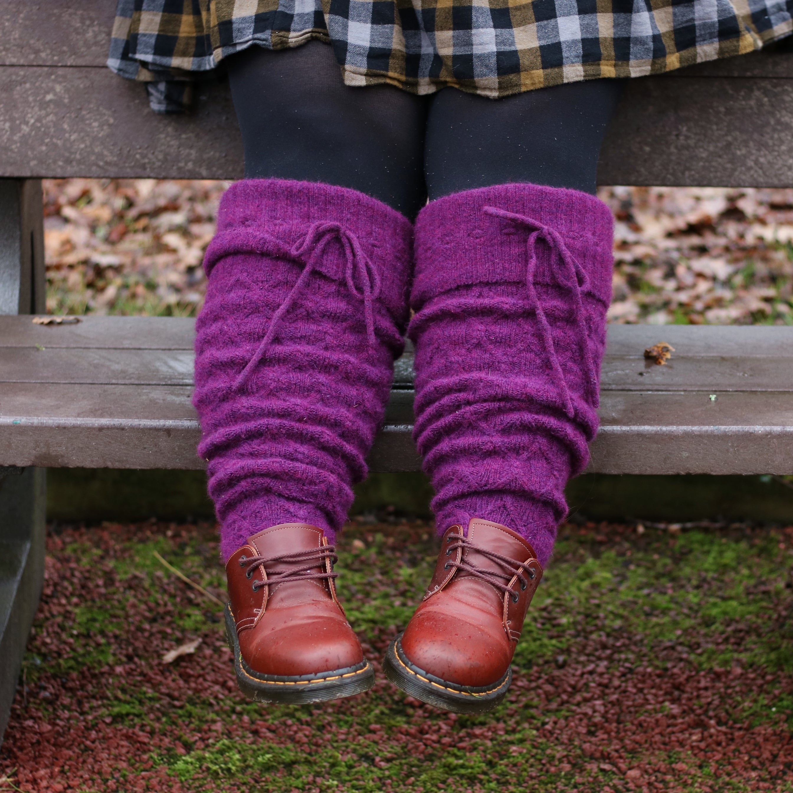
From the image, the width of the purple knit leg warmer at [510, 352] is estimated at 15.8 centimetres.
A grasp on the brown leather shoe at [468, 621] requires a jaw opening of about 8.4 centimetres.
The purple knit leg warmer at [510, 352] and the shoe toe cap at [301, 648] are 30.1 centimetres apart.
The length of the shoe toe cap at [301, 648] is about 9.5 centimetres.
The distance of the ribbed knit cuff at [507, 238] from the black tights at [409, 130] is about 17.2 centimetres.
